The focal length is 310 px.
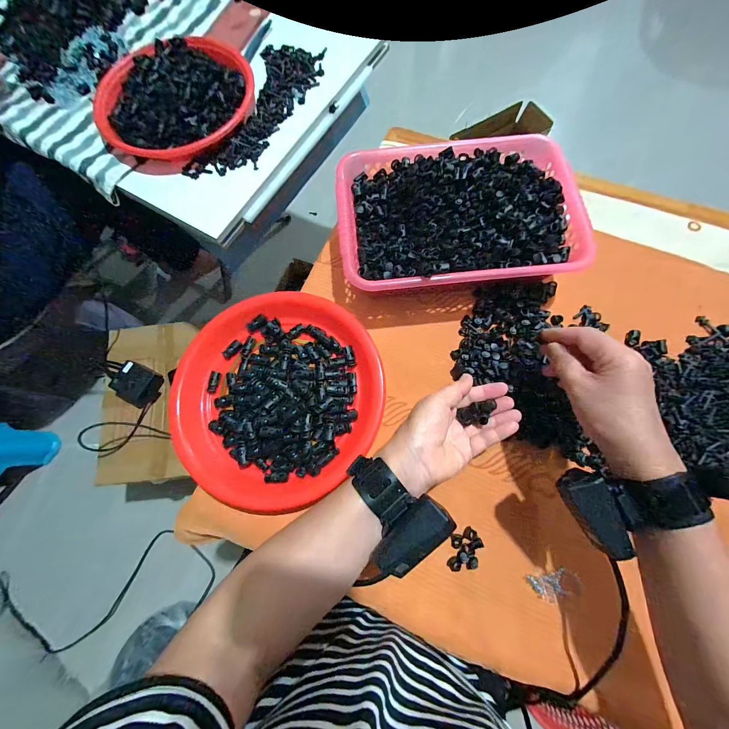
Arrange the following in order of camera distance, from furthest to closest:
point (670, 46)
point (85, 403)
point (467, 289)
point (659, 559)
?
point (670, 46)
point (85, 403)
point (467, 289)
point (659, 559)

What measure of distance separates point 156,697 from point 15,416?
1.003 m

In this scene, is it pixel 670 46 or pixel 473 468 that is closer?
pixel 473 468

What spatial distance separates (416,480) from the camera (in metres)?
0.283

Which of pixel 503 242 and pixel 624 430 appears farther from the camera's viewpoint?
pixel 503 242

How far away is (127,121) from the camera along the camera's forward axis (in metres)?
0.484

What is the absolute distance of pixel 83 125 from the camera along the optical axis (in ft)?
1.717

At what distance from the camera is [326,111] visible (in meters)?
0.521

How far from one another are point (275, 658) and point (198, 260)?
0.987m

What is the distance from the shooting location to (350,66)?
21.05 inches

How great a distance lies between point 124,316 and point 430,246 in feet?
3.079

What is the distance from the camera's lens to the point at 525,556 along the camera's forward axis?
35.0cm

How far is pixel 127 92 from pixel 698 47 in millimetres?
2203

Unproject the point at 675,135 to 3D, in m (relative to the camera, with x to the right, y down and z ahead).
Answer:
(1.506, -1.110, 1.488)

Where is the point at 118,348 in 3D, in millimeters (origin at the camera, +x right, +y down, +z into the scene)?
(-581, -38, 724)

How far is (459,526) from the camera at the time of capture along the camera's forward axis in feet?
1.174

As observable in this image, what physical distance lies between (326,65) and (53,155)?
48.6cm

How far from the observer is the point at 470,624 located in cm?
33.0

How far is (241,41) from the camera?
0.551 m

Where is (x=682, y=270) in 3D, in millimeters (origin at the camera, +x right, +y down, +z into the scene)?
(450, -133, 434)

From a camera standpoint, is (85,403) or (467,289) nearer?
(467,289)

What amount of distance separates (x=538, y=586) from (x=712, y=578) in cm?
16.4

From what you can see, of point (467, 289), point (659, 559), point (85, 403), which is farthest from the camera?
point (85, 403)
